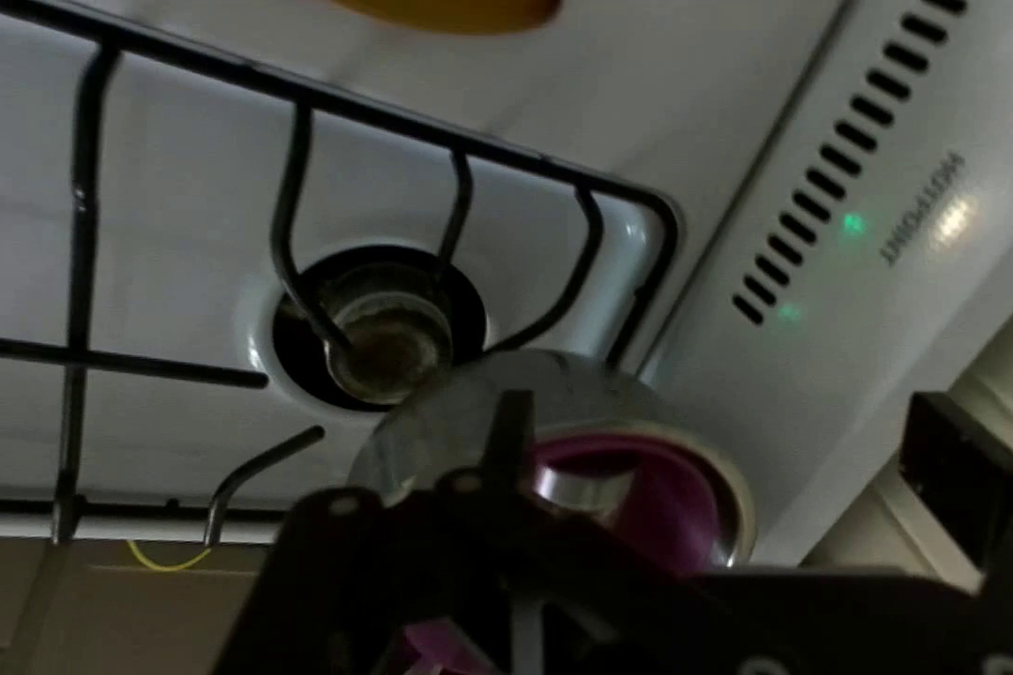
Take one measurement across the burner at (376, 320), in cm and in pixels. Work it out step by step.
Real size ≈ 10.1 cm
Opposite edges: (287, 373), (460, 272)
Apparent size = √((460 - 287)² + (373 - 272)²) = 200 px
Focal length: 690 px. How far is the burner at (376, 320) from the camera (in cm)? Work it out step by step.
Depth = focal length · real size / apparent size = 690 · 10.1 / 200 = 34.8 cm
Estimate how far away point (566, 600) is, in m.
0.084
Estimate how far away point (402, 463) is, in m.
0.228
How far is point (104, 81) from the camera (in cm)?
21.1
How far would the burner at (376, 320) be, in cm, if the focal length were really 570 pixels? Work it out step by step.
Depth = focal length · real size / apparent size = 570 · 10.1 / 200 = 28.8 cm
